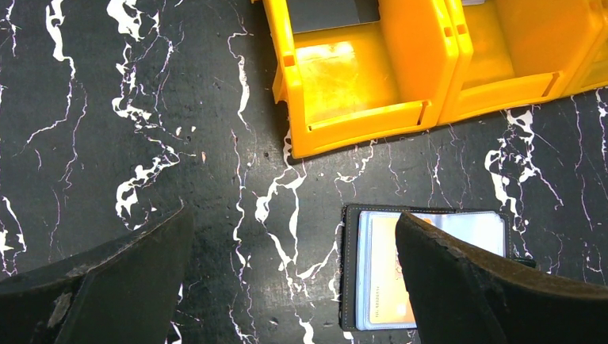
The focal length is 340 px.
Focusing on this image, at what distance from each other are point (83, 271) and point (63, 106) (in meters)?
0.240

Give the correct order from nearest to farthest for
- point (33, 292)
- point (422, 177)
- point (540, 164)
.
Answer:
point (33, 292) → point (422, 177) → point (540, 164)

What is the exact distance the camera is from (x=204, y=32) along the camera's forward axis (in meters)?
0.285

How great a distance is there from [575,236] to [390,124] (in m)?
0.225

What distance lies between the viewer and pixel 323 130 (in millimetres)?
247

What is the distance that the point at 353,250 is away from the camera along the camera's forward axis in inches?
11.21

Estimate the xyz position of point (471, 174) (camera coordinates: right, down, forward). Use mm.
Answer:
(153, 3, 315)

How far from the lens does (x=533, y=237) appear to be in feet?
1.049

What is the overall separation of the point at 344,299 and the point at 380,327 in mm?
37

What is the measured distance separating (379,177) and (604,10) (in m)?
0.204

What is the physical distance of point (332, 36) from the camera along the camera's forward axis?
30.2 cm

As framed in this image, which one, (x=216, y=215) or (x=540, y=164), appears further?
(x=540, y=164)

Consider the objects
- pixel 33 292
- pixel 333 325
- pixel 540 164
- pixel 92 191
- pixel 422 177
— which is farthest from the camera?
pixel 540 164

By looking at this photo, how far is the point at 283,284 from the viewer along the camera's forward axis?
0.278 metres

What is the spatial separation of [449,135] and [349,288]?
0.164 metres

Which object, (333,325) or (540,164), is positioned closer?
(333,325)

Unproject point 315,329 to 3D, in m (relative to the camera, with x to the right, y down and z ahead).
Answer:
(0.009, 0.129, 0.279)

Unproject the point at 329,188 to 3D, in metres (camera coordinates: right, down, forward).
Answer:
(0.021, 0.014, 0.291)

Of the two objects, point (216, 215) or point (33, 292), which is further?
point (216, 215)

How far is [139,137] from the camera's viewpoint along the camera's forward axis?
10.59 inches

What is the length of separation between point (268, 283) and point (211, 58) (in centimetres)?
19.1

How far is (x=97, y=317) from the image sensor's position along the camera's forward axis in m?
0.078

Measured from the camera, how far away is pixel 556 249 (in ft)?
1.059
